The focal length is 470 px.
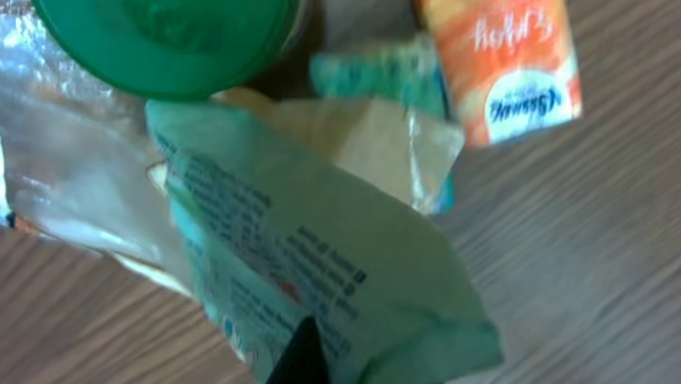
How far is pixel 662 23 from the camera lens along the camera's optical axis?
198 mm

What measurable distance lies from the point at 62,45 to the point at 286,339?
94 mm

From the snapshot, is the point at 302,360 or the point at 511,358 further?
the point at 511,358

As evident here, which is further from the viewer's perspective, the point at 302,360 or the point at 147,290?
the point at 147,290

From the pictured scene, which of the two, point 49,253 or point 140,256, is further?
point 49,253

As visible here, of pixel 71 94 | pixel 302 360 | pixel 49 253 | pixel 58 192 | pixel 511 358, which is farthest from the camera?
pixel 511 358

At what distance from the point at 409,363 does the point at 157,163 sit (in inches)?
5.04

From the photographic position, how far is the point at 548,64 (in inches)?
7.04

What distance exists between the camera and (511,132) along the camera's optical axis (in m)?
0.189

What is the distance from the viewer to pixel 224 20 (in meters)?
0.120

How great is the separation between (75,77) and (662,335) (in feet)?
1.024

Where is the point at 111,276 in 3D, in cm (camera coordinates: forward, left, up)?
(24.1, 11.3, -4.2)

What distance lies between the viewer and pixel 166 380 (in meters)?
0.262

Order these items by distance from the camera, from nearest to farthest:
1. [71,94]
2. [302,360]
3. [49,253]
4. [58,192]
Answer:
[302,360], [71,94], [58,192], [49,253]

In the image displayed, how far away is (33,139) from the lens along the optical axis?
0.588 feet

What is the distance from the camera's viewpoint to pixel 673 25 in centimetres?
19.8

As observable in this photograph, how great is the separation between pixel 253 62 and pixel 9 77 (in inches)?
3.96

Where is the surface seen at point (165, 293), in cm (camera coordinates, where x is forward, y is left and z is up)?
(24.5, 8.8, -5.1)

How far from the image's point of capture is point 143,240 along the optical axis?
0.192m

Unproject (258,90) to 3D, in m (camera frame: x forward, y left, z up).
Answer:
(0.208, 0.036, 0.045)

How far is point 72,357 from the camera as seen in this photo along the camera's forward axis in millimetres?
258
